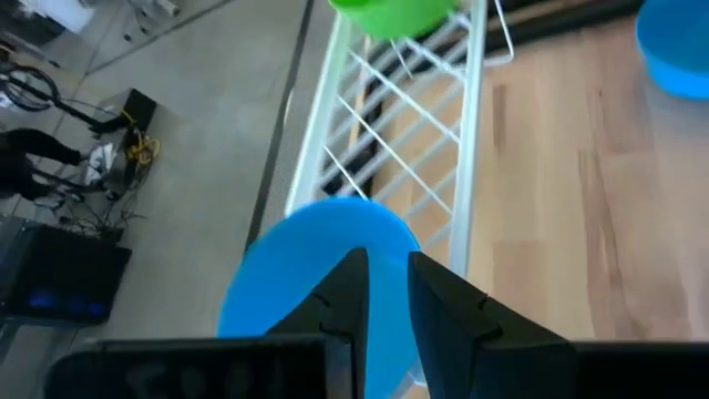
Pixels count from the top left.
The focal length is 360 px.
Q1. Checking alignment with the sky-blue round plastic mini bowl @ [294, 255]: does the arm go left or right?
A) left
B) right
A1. A) left

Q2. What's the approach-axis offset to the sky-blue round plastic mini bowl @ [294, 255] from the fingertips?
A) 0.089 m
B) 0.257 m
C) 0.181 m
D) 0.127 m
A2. A) 0.089 m

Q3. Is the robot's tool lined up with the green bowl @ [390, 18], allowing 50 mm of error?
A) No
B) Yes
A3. A) No

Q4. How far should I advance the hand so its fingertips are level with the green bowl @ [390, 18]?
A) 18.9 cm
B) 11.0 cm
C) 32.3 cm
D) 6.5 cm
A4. A) 18.9 cm

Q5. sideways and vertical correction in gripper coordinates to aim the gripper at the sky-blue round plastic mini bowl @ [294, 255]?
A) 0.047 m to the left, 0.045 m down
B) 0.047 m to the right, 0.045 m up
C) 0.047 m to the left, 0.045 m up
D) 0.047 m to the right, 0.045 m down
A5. A) 0.047 m to the left, 0.045 m down

